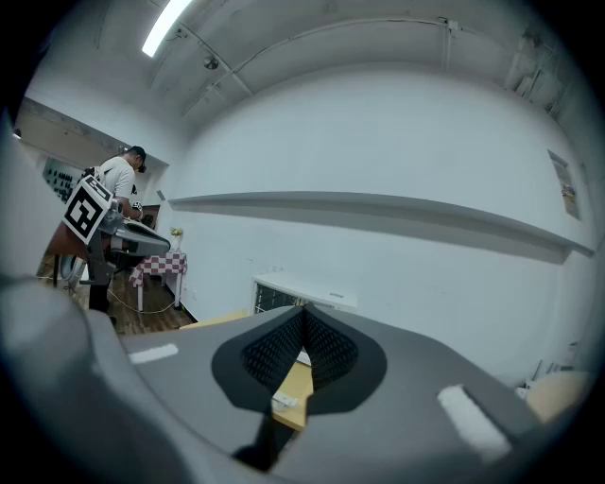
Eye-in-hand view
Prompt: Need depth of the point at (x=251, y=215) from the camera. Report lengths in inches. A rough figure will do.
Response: 46 inches

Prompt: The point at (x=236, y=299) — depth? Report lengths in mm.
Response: 1102 millimeters

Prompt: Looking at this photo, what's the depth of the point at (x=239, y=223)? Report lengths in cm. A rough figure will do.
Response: 121 centimeters

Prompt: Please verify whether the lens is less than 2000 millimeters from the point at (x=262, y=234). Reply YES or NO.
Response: YES

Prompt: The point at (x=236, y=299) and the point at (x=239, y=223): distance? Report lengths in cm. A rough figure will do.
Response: 66 centimeters

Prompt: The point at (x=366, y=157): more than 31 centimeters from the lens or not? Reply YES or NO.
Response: YES

